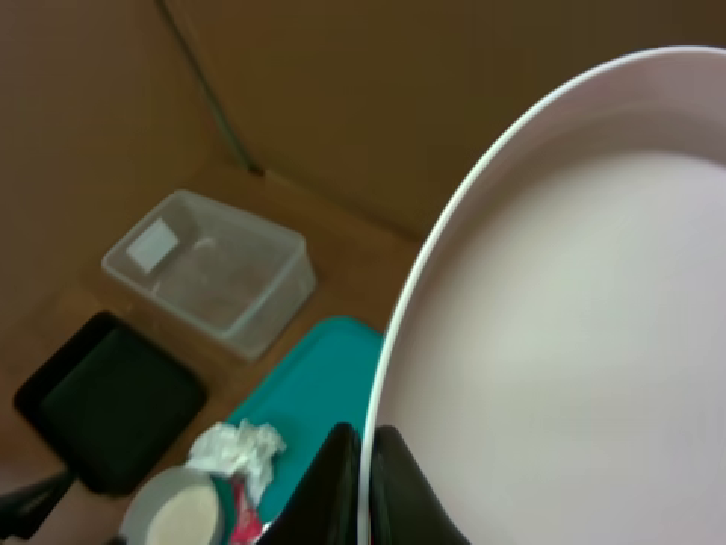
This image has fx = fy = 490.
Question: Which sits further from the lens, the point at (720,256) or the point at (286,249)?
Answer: the point at (286,249)

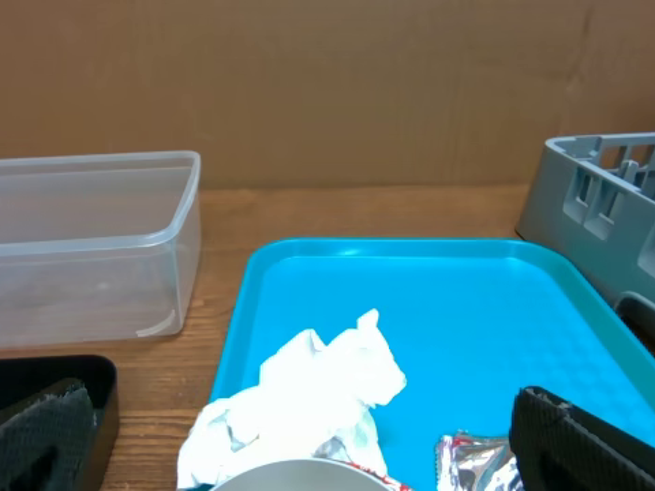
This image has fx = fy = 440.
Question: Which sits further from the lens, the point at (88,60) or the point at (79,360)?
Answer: the point at (88,60)

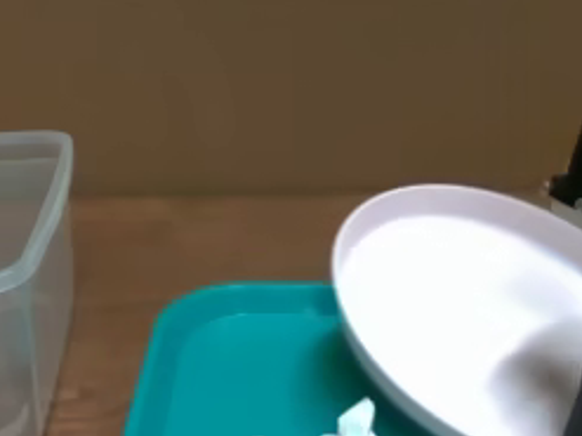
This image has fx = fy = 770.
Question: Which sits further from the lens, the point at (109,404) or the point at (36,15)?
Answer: the point at (36,15)

